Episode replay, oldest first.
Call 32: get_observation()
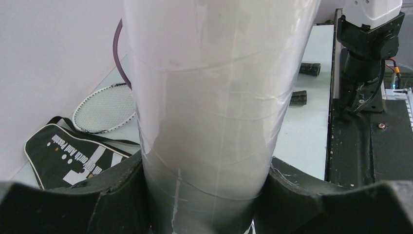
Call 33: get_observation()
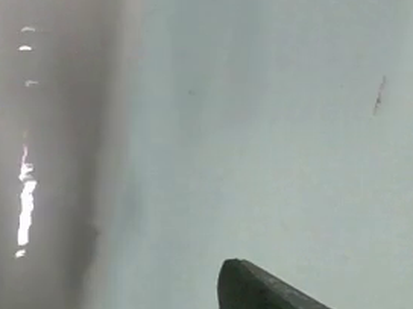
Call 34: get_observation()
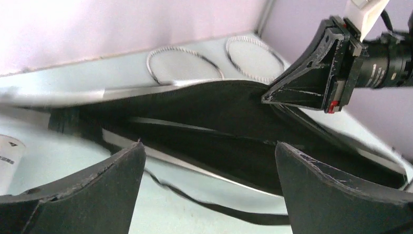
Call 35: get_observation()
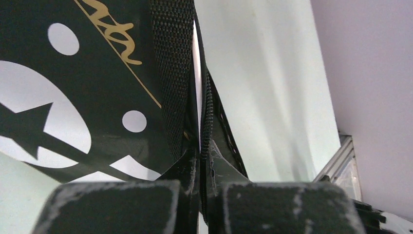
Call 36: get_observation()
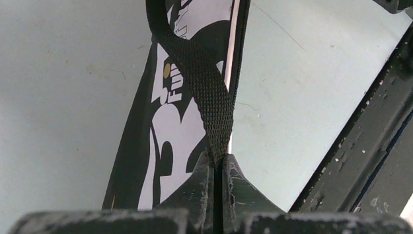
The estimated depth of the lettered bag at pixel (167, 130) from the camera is 0.19 m.
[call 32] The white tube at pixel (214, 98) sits 0.06 m from the camera.
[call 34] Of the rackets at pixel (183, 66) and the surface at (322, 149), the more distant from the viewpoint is the rackets at pixel (183, 66).
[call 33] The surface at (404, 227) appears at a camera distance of 0.18 m.
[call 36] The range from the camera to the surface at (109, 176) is 0.30 m.
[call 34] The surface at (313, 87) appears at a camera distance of 0.28 m.
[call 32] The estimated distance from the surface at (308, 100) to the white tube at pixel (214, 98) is 0.45 m.
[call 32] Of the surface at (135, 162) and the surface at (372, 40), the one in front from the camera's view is the surface at (135, 162).
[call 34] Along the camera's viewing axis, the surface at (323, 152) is 0.34 m out.
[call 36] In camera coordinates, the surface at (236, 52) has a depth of 0.17 m.
